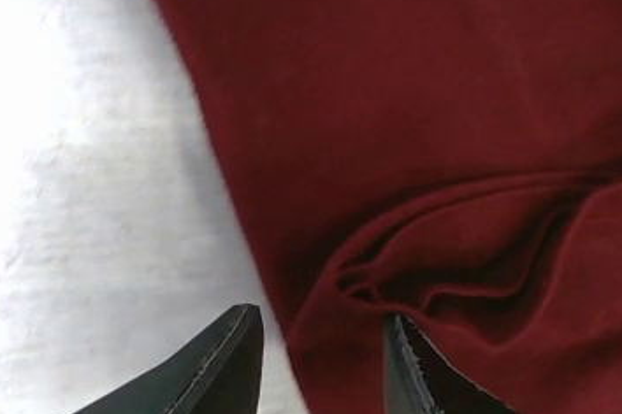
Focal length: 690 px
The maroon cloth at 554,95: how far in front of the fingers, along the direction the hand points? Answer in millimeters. Roughly 61 mm ahead of the tips.
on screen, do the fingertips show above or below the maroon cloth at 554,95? In the frame, the fingertips are below the maroon cloth at 554,95.
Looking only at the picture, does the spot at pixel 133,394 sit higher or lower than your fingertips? The spot at pixel 133,394 is lower in the picture.
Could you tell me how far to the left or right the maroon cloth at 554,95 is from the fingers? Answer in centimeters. For the maroon cloth at 554,95: 5.8 cm to the right.
